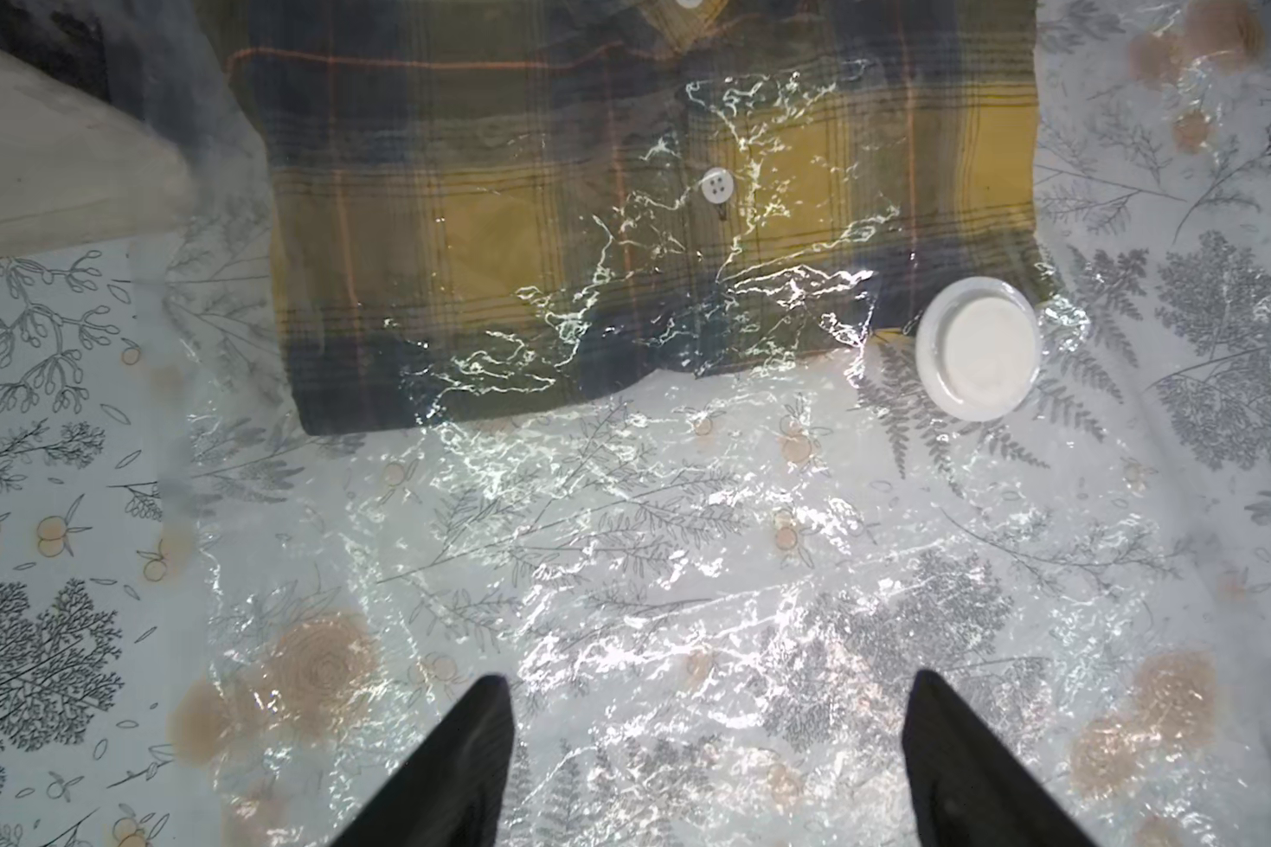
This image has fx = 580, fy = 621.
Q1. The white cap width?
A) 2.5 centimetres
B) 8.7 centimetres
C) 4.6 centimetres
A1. C

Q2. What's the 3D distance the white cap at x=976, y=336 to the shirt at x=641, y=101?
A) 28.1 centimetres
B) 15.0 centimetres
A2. B

